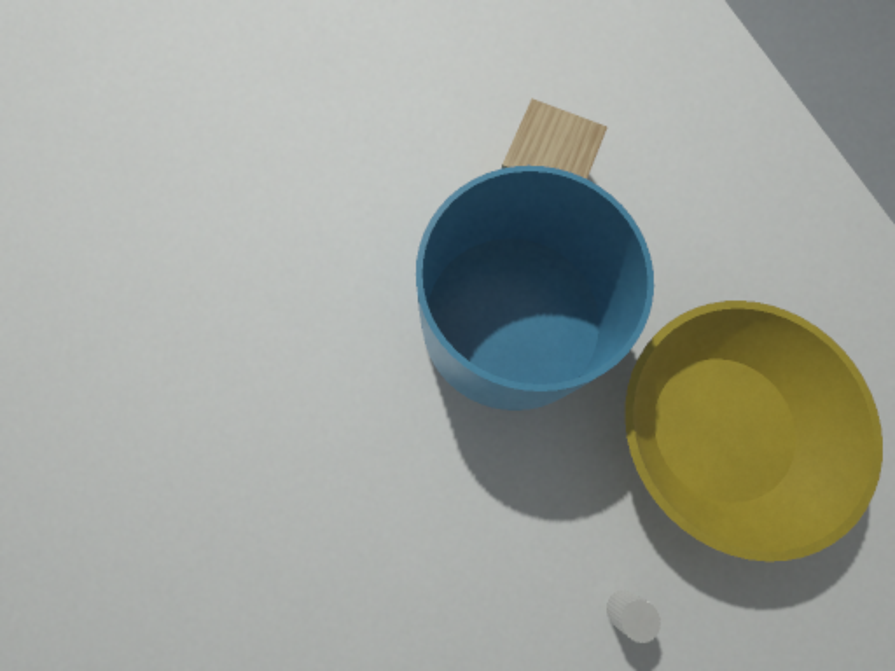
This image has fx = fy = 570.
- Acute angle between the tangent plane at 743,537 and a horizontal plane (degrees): 56
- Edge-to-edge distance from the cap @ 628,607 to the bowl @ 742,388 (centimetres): 3.3
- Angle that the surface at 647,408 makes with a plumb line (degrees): 39
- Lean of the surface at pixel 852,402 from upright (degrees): 32
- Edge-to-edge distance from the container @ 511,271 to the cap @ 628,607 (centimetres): 8.9
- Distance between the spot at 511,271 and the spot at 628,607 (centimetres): 16.2
